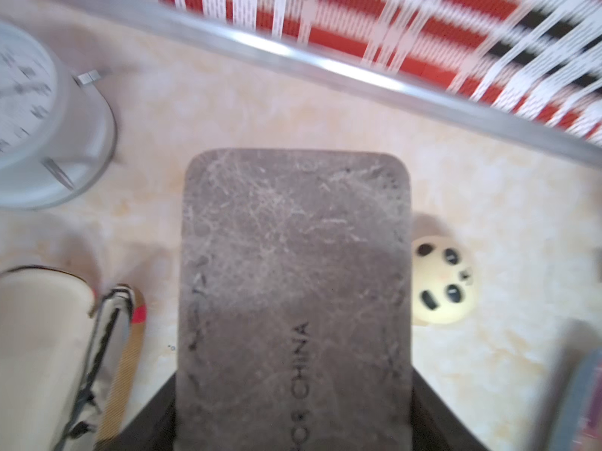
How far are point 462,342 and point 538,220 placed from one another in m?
0.157

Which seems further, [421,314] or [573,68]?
[573,68]

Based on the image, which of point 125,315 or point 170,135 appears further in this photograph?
point 170,135

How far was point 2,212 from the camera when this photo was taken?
0.185 m

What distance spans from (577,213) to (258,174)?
15.23 inches

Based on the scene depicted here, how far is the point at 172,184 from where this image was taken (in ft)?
0.699

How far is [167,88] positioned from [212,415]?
252mm

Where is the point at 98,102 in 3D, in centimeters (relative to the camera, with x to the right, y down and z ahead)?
(-16.2, -9.2, 19.7)

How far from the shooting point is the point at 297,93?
0.254 m

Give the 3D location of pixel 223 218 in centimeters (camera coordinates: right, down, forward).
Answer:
(-2.2, -0.2, 7.2)

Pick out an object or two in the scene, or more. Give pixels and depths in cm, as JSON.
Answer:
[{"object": "cream case", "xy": [15, 351], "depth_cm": 17.1}, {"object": "tabletop", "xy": [495, 351], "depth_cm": 24.0}, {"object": "grey case", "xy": [292, 273], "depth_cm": 7.1}]

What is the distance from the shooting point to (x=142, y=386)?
0.182m

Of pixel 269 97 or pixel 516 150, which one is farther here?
pixel 516 150

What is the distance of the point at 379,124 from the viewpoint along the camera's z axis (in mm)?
265

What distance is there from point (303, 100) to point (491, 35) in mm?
205

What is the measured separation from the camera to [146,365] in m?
0.184

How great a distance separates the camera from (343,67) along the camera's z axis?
287mm

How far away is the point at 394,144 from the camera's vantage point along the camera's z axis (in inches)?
10.40
